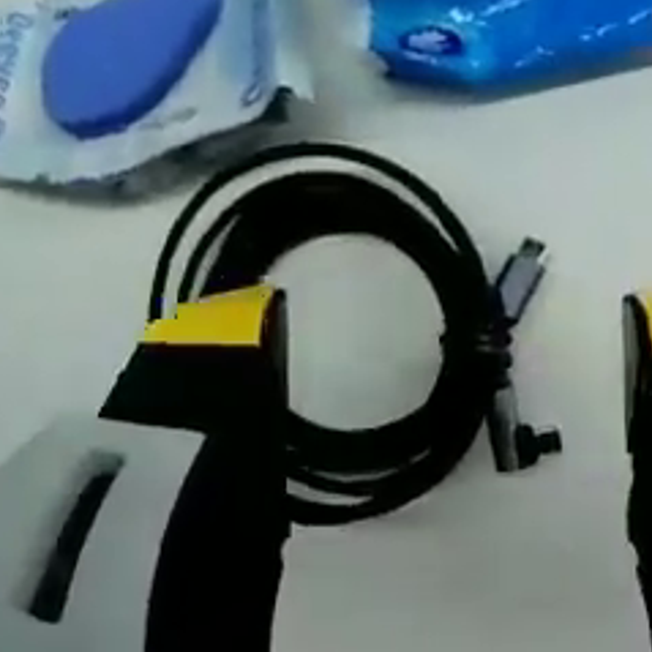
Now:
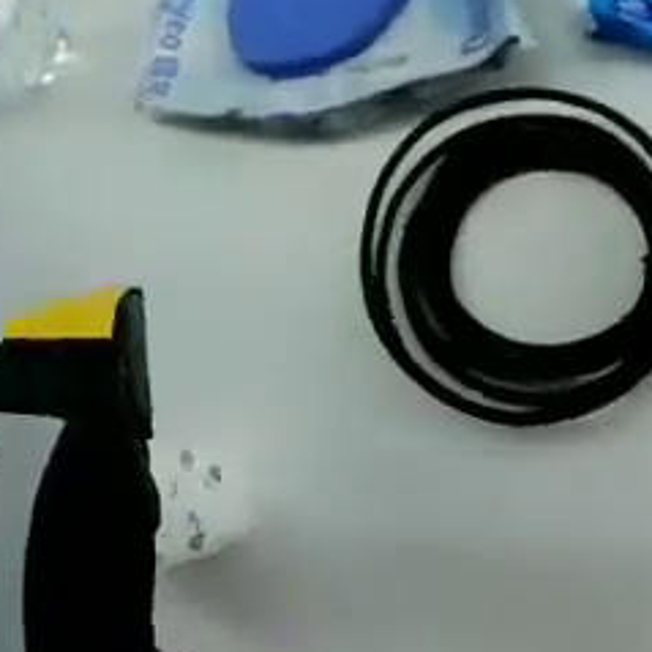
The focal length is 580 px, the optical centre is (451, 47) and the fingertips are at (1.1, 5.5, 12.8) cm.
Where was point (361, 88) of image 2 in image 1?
[153, 147]
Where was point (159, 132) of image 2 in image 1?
out of view
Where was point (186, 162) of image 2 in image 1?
[15, 229]
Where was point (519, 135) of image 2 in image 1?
[304, 195]
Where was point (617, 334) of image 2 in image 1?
[422, 419]
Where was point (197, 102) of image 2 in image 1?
[16, 166]
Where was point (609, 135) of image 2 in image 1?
[391, 194]
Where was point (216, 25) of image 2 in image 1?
[34, 82]
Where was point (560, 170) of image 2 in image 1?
[351, 233]
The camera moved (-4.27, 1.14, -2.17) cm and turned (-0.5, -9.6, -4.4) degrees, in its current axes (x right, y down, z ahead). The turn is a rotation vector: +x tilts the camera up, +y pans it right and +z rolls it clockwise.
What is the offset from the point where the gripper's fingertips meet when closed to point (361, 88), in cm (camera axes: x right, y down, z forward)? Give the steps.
Match in image 1: (153, 147)
Lens distortion: too large to triangulate
Depth ~ 22.3 cm
Right of the camera = (x - centre x) * depth / focal length = (361 - 451) * 22.3 / 580 = -3.5 cm
Down from the camera = (y - centre y) * depth / focal length = (88 - 47) * 22.3 / 580 = 1.6 cm
From the fingertips = (right, down, depth) - fingertips = (-3.5, 1.6, 22.3) - (1.1, 5.5, 12.8) = (-4.6, -3.9, 9.5) cm
Between the fingers? no
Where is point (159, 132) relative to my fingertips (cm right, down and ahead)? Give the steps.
Match in image 1: out of view, so can't triangulate
Depth ~ 27.8 cm
Right of the camera ~ -15.5 cm
Down from the camera ~ 4.5 cm
From the fingertips = (right, down, depth) - fingertips = (-15.5, 4.5, 27.8) - (1.1, 5.5, 12.8) = (-16.6, -1.0, 15.0) cm
Between the fingers? no
